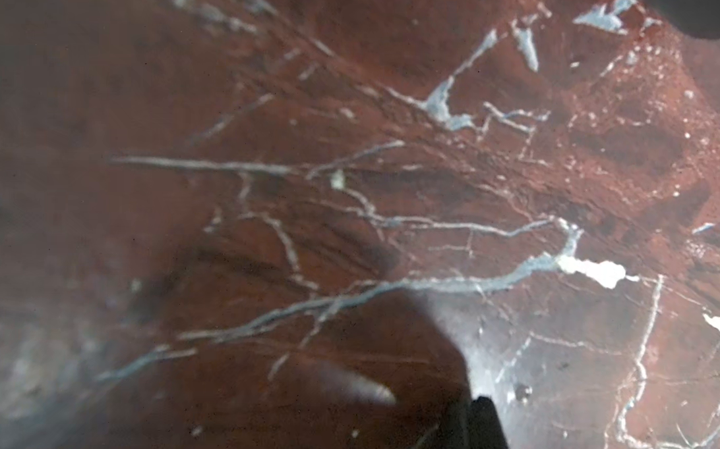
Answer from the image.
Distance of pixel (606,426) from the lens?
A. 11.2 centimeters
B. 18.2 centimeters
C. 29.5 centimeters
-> A
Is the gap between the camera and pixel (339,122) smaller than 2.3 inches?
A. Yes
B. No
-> B
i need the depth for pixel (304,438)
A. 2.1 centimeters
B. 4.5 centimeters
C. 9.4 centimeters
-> C
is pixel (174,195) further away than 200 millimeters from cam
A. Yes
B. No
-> B
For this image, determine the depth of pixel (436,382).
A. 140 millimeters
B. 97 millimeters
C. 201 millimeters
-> B
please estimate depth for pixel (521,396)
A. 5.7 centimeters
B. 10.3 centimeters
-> B
